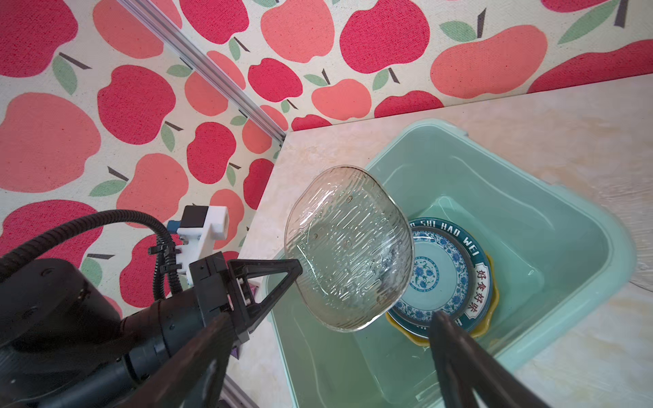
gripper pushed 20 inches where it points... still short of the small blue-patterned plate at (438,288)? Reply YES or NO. NO
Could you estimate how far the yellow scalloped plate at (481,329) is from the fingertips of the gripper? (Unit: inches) 13.3 inches
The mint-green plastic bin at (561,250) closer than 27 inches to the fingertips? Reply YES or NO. YES
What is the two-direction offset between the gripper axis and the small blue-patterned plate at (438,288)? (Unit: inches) right by 7.1 inches, down by 8.1 inches
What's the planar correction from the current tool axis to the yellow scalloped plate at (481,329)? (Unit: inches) right by 8.5 inches, down by 8.5 inches
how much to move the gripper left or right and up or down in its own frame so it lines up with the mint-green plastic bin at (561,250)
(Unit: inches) right by 10.1 inches, down by 3.0 inches
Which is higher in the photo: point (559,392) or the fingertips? the fingertips
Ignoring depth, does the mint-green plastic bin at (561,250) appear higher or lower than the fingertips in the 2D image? higher
